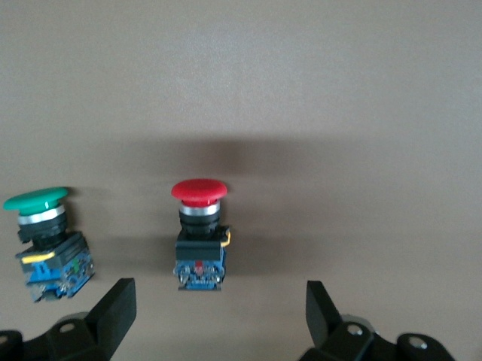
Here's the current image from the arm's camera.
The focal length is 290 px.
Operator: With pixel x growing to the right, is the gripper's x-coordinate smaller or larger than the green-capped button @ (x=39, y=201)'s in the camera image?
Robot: larger
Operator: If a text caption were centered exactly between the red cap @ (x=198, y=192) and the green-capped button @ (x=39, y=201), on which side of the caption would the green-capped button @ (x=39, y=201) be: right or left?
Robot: left
